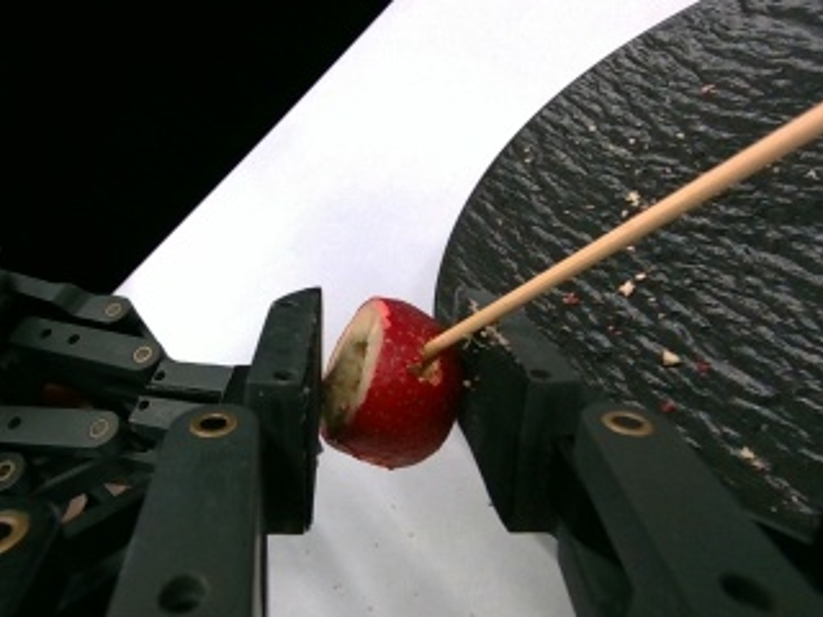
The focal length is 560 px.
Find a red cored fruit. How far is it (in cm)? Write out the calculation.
Pixel: (389, 399)
Opposite edges: (368, 462), (418, 310)
Size in pixels = √((418 − 368)² + (462 − 310)²) = 160 px
True size ≈ 2.6 cm
Depth = focal length × true size / size in pixels = 560 × 2.6 / 160 = 9.1 cm
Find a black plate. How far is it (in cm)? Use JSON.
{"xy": [765, 294], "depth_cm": 13.9}
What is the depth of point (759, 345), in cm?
13.3
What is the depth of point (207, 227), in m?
0.453
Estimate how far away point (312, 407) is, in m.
0.080
